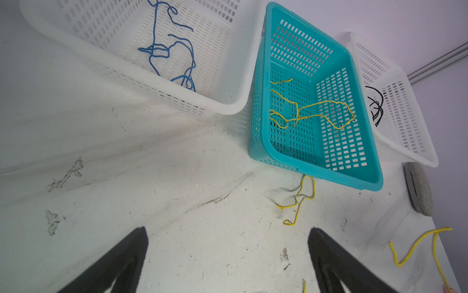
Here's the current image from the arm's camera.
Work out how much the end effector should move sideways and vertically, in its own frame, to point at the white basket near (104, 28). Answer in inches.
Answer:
7.8 inches to the left / 4.9 inches up.
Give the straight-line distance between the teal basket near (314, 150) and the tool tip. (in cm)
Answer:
38.0 centimetres.
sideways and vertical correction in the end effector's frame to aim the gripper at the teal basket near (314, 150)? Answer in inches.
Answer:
8.4 inches to the right / 4.2 inches down.
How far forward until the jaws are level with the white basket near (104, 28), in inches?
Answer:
10.1 inches.
